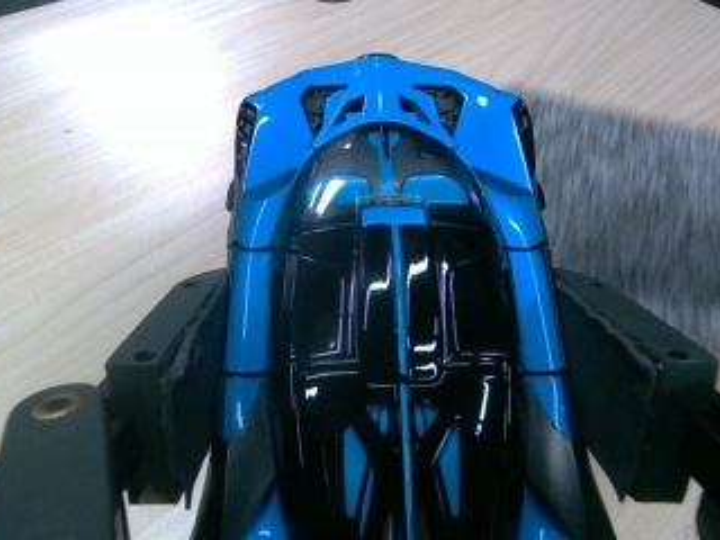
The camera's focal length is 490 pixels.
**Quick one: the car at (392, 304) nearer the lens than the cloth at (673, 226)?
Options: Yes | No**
Yes

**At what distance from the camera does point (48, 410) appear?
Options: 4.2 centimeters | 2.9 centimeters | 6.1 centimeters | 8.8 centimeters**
6.1 centimeters

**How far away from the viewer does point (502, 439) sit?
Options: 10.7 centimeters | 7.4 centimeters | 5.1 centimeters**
7.4 centimeters

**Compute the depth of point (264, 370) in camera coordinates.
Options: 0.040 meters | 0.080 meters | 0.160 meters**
0.080 meters

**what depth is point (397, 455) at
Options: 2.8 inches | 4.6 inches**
2.8 inches

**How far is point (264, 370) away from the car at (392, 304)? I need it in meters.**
0.024 meters

